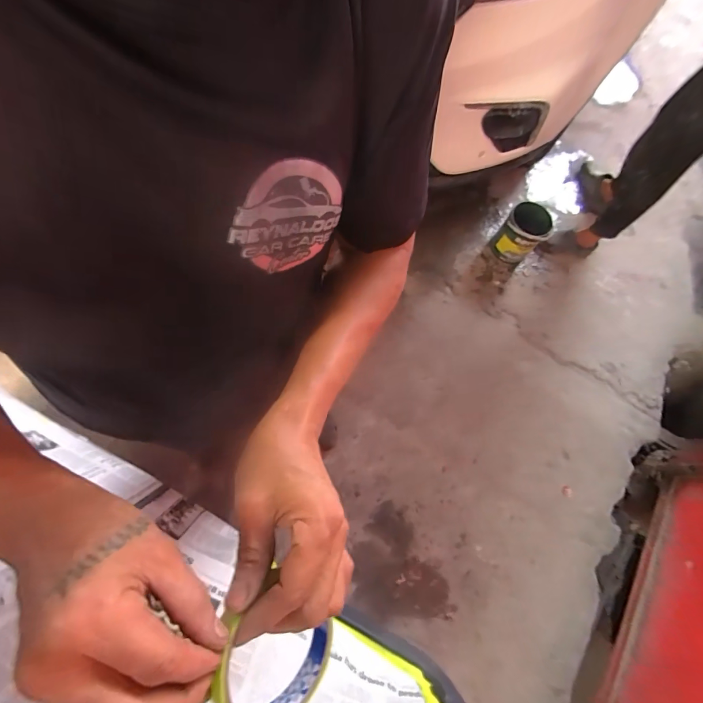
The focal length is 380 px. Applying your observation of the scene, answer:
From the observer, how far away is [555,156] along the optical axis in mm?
1673

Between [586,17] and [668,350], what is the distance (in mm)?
1211

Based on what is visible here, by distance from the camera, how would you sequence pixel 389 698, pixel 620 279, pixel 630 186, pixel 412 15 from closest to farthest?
1. pixel 412 15
2. pixel 389 698
3. pixel 630 186
4. pixel 620 279

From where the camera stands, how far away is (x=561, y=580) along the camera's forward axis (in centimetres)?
129.2

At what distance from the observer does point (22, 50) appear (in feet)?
0.451

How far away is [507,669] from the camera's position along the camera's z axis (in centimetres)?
119.7

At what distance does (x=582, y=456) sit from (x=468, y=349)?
0.557 meters

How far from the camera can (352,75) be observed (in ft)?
0.657

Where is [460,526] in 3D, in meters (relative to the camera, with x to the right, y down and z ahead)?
(0.376, 0.602, 1.299)

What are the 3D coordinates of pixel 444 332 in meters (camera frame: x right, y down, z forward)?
(0.361, -0.075, 1.463)

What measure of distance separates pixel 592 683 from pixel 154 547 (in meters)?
1.614

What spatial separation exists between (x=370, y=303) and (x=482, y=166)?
3.911ft

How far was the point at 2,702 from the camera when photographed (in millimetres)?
279

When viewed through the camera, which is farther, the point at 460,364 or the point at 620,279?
the point at 620,279

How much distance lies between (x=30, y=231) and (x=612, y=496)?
1.701 metres

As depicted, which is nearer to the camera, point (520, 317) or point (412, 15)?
point (412, 15)

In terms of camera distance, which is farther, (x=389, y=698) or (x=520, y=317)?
(x=520, y=317)

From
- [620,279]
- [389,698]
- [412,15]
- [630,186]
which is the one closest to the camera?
[412,15]

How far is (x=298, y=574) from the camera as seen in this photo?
22.0 centimetres

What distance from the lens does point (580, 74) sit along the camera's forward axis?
1.056 meters

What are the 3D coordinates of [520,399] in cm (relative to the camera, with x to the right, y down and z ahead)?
(63.0, 17.7, 140.6)

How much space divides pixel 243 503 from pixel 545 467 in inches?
54.14

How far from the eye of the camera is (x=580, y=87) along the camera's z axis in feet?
3.576
